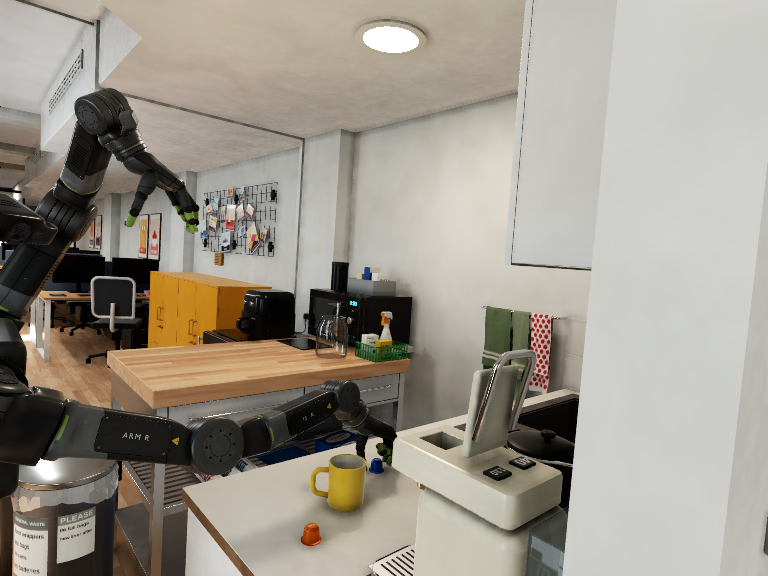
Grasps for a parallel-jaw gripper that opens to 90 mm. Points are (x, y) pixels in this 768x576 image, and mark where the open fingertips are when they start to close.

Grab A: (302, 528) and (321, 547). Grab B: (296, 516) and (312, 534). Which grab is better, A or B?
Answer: A

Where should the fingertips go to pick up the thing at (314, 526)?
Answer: [[291, 540], [330, 535]]

